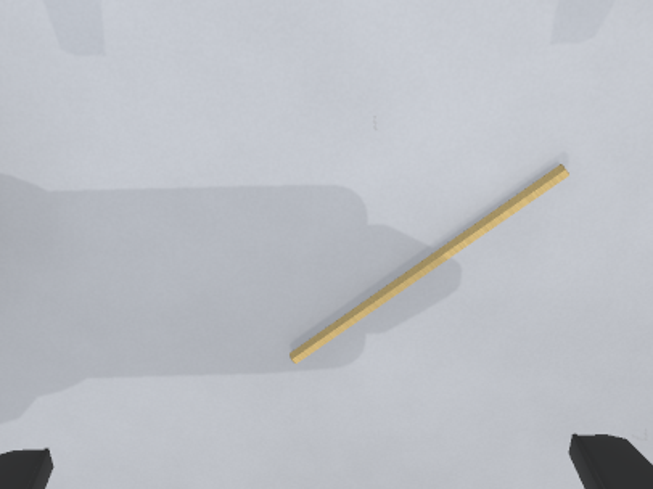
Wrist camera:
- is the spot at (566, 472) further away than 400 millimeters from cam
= No
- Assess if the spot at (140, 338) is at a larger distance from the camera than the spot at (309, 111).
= Yes
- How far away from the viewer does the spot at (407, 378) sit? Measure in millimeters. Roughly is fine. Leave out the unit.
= 176
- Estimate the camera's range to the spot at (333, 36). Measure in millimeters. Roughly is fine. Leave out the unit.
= 133
